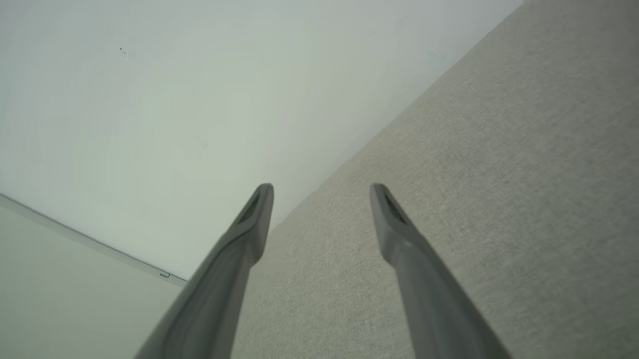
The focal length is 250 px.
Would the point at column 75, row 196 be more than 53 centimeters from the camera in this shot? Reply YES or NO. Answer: YES
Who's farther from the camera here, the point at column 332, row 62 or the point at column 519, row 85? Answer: the point at column 332, row 62
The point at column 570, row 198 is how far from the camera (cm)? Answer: 15.3 centimeters
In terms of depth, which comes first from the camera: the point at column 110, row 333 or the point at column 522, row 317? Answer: the point at column 522, row 317
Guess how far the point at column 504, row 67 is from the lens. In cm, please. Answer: 27.3 centimeters
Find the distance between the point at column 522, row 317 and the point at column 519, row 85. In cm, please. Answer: 22.2 centimeters
